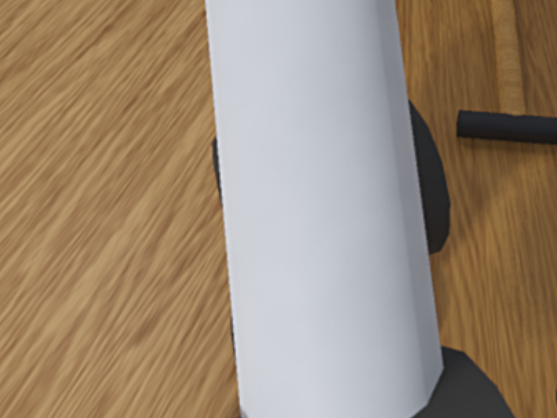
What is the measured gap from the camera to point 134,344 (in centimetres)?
61.7

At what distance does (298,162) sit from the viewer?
0.934 ft

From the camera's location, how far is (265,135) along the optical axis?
0.955 ft

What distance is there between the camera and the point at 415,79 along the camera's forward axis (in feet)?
2.657

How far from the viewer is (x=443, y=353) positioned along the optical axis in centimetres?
31.0

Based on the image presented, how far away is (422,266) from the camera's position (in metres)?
0.297

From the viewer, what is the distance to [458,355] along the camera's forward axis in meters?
0.301

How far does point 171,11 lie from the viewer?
0.897m
